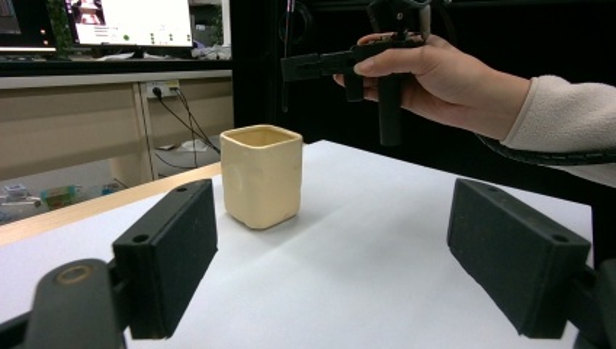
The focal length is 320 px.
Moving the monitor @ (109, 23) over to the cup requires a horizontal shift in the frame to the right.
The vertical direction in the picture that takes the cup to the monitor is up.
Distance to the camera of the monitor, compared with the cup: farther.
